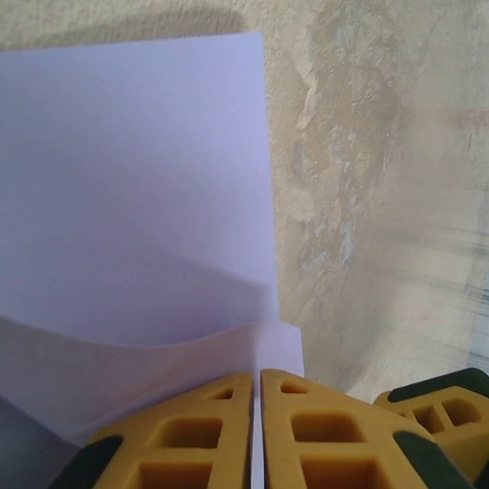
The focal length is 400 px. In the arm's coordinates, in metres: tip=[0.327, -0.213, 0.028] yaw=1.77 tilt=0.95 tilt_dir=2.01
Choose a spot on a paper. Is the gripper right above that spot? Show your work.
Paper: at (102, 236)
Going straight down, the gripper lands at: (213, 368)
Gap right in the picture ≈ -0.029 m
Gap up in the picture ≈ 0.040 m
Picture right, in the arm's axes = (cos(yaw), sin(yaw)) = (cos(1.77), sin(1.77)) = (-0.198, 0.980)
Picture up, in the arm's axes = (-sin(yaw), cos(yaw)) = (-0.980, -0.198)
Move = gap right · picture right + gap up · picture up = -0.029 · (-0.198, 0.980) + 0.040 · (-0.980, -0.198) = (-0.033, -0.036) m
Target = tip + move = (0.327, -0.213) + (-0.033, -0.036) = (0.294, -0.249) m
Distance to move = √((-0.033)² + (-0.036)²) = 0.049 m
Lined up (within 0.02 m)? 0.049 ≥ 0.02, so no
